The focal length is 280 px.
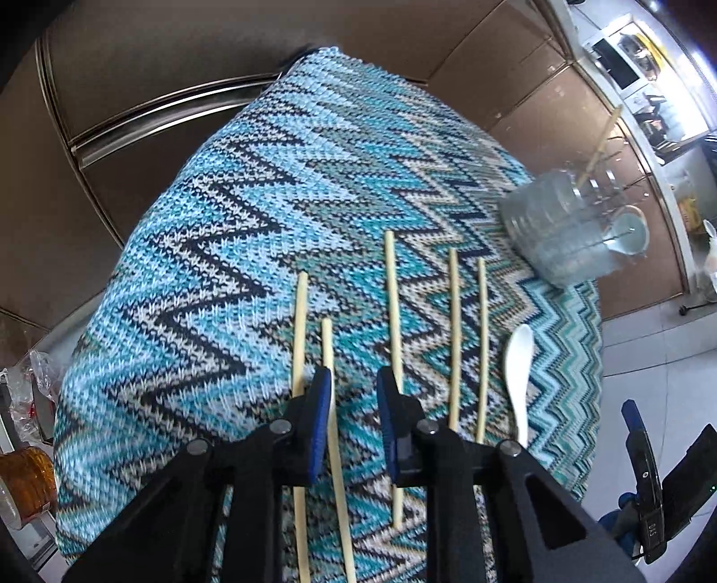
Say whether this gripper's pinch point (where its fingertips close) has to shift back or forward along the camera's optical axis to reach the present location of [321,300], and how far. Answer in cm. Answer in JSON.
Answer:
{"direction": "forward", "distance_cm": 2.1}

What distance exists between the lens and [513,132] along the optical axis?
0.755 m

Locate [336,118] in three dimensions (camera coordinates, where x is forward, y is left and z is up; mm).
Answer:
(196, 15, 155)

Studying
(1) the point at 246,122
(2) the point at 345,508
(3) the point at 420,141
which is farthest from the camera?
(3) the point at 420,141

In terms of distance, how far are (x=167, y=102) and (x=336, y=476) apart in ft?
1.166

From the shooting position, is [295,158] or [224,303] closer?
[224,303]

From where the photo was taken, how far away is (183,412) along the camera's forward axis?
0.349 feet

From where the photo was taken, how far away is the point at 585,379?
10.64 inches

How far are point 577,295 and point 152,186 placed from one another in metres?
0.611

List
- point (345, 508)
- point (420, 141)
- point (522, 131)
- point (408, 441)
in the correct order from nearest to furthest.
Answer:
point (408, 441)
point (345, 508)
point (420, 141)
point (522, 131)

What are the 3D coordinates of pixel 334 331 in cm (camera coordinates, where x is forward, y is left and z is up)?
(15.0, 1.1, -1.6)

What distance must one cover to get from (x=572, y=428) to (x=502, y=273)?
22.7cm

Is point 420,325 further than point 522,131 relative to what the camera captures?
No

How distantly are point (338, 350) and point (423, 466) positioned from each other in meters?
0.088

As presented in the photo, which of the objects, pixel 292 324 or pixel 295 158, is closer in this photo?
pixel 292 324

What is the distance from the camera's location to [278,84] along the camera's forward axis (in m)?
0.189

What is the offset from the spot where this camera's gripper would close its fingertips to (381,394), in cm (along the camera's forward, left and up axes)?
(-2.3, -1.1, -0.3)

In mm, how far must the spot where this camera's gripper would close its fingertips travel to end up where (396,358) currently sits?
36

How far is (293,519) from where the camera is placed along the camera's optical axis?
110 mm

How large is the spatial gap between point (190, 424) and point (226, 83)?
0.321 metres

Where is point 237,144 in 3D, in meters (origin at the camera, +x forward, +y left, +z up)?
(0.154, 0.081, 0.108)

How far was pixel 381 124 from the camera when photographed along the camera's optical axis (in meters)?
0.216

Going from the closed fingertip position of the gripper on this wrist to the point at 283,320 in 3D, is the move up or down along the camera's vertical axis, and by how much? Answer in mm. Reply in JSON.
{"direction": "up", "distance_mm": 25}

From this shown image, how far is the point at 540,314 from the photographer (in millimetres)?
243

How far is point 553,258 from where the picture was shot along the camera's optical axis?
0.232 m

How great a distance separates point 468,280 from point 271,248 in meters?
0.148

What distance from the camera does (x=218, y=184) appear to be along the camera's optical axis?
0.142 m
